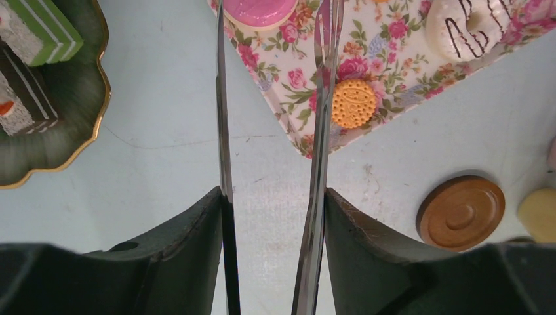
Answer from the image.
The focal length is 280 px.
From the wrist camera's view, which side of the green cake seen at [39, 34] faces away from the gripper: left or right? Left.
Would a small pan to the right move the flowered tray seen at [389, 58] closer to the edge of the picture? No.
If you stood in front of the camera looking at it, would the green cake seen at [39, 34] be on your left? No.
